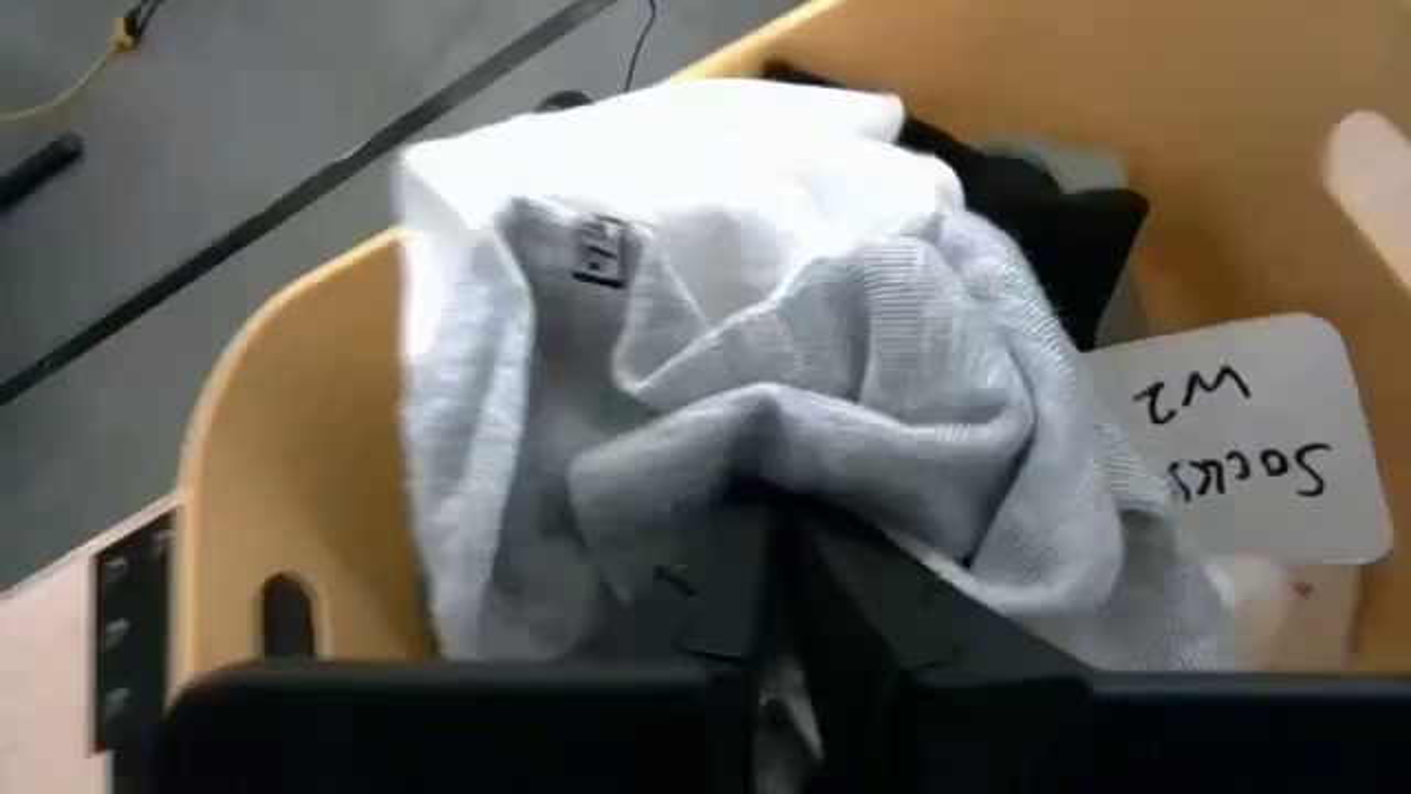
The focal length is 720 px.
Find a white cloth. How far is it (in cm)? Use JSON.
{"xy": [825, 351], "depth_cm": 9.5}
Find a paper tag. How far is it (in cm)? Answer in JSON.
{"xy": [1222, 451], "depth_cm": 14.3}
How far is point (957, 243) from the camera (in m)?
0.100
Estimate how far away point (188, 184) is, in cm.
188.6
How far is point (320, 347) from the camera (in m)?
0.144
